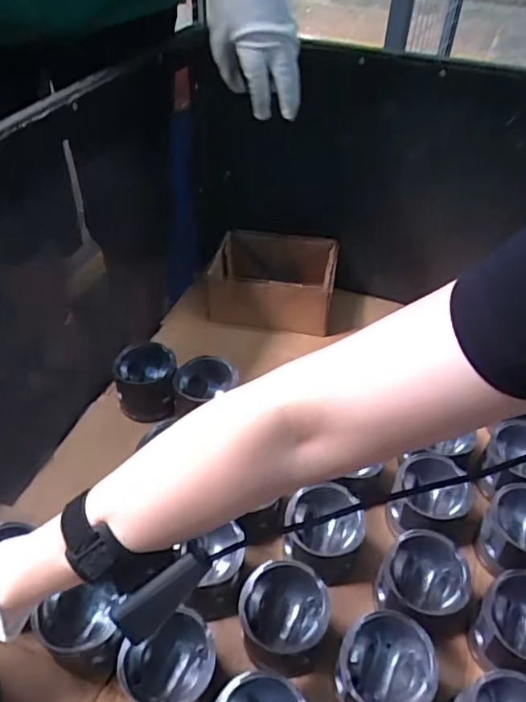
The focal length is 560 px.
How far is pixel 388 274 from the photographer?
939mm

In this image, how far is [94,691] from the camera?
0.536 m

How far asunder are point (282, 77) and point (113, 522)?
1.643ft

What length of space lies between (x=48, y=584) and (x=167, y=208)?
0.745 metres

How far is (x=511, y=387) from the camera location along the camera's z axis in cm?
25.7

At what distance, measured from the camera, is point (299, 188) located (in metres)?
1.027

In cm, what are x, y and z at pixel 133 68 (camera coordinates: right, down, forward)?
(-14.2, -31.1, 61.8)

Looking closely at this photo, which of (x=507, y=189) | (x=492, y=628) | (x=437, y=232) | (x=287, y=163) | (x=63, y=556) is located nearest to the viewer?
(x=63, y=556)

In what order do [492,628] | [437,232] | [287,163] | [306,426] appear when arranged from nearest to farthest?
[306,426], [492,628], [437,232], [287,163]

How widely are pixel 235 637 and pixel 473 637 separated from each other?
237 mm

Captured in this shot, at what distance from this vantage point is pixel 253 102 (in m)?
0.629

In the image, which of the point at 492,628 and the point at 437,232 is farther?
the point at 437,232

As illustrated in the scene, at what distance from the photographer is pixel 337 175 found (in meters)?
1.020

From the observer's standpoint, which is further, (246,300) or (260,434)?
(246,300)

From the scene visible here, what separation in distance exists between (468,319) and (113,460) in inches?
23.47

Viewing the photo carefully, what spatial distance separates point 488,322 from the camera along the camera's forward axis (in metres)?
0.261

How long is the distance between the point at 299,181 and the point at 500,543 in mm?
680

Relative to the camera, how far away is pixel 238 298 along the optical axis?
2.861 feet

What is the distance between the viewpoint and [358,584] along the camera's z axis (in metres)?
0.610

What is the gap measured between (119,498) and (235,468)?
80mm

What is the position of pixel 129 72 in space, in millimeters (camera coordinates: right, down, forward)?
(-147, -308, 621)

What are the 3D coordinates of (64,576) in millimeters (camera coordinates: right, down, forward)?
(-128, 146, 363)
